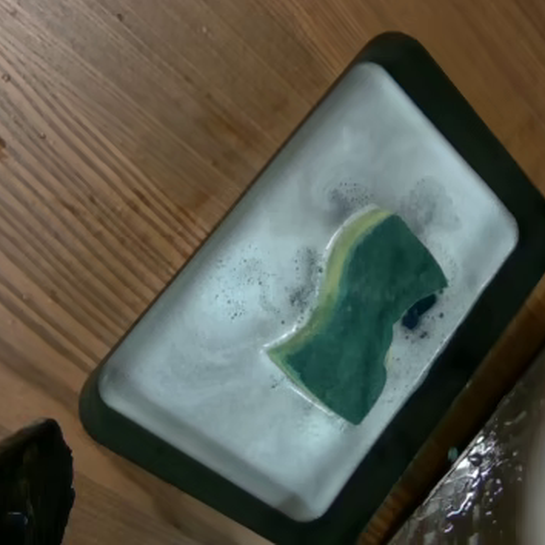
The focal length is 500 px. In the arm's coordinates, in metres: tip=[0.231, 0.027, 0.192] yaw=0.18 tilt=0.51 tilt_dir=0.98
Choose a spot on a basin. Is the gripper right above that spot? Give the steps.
Basin: at (136, 439)
Spot straight below the gripper: (189, 293)
Gap right in the image ~ -0.031 m
Gap up in the image ~ -0.084 m
Image right, in the arm's axes = (cos(yaw), sin(yaw)) = (cos(0.18), sin(0.18)) = (0.984, 0.179)
Image up, in the arm's axes = (-sin(yaw), cos(yaw)) = (-0.179, 0.984)
Move = gap right * image right + gap up * image up = -0.031 * (0.984, 0.179) + (-0.084) * (-0.179, 0.984) = (-0.015, -0.088) m
Target = tip + move = (0.231, 0.027) + (-0.015, -0.088) = (0.216, -0.061) m
Length of the move = sqrt((-0.015)**2 + (-0.088)**2) = 0.089 m
Lined up (within 0.02 m)? 0.089 >= 0.02, so no
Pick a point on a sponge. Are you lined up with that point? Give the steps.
Sponge: at (365, 313)
Spot straight below the gripper: (189, 293)
Gap right in the image ~ 0.098 m
Gap up in the image ~ -0.012 m
Image right, in the arm's axes = (cos(yaw), sin(yaw)) = (cos(0.18), sin(0.18)) = (0.984, 0.179)
Image up, in the arm's axes = (-sin(yaw), cos(yaw)) = (-0.179, 0.984)
Move = gap right * image right + gap up * image up = 0.098 * (0.984, 0.179) + (-0.012) * (-0.179, 0.984) = (0.099, 0.006) m
Target = tip + move = (0.231, 0.027) + (0.099, 0.006) = (0.330, 0.033) m
Length of the move = sqrt(0.099**2 + 0.006**2) = 0.099 m
Lined up (within 0.02 m)? 0.099 >= 0.02, so no
